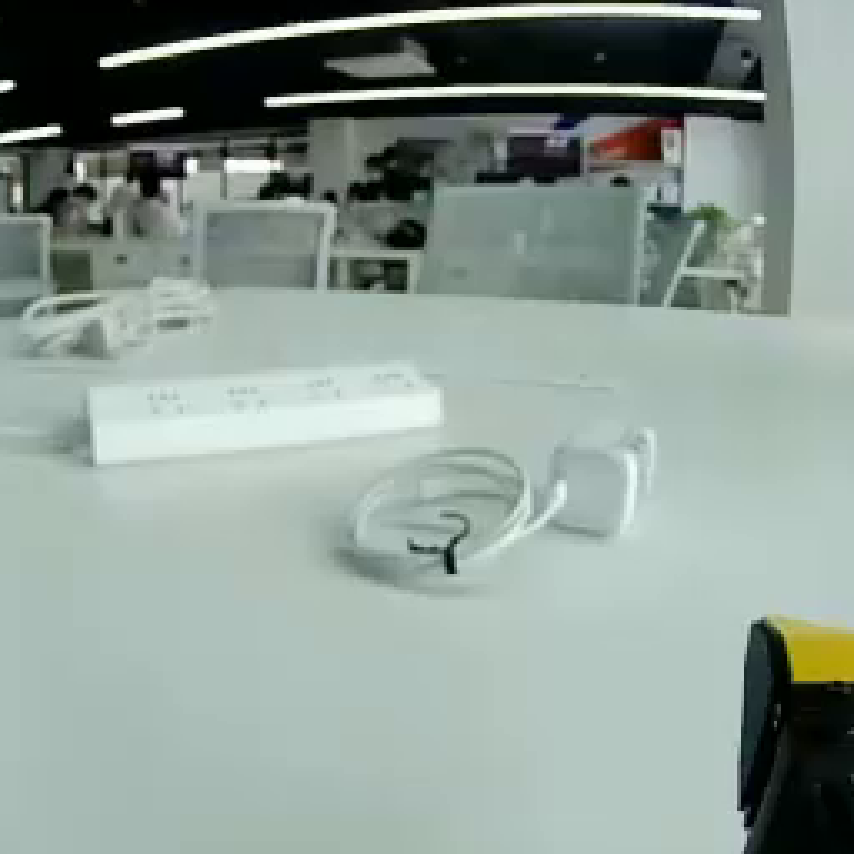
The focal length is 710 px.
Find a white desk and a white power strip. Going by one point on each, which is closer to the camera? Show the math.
White desk: at (375, 802), depth ~ 12.9 cm
White power strip: at (265, 411), depth ~ 37.0 cm
Depths: 12.9 < 37.0
Closer: white desk
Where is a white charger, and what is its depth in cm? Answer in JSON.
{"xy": [598, 482], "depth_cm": 25.8}
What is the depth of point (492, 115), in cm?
468.4
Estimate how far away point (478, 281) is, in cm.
141.3
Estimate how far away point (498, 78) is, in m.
4.628
